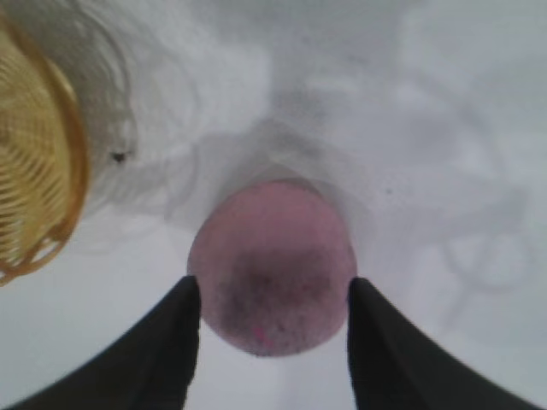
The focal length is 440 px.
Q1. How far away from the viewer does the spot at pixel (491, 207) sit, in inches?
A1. 7.0 inches

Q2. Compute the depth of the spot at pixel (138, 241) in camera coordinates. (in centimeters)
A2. 20.1 centimeters

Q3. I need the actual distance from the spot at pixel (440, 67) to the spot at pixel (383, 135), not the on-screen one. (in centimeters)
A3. 3.1 centimeters

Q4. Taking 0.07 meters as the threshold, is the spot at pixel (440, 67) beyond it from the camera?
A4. yes

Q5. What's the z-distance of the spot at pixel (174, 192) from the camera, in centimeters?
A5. 19.0 centimeters

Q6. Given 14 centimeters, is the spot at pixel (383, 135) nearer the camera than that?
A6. no

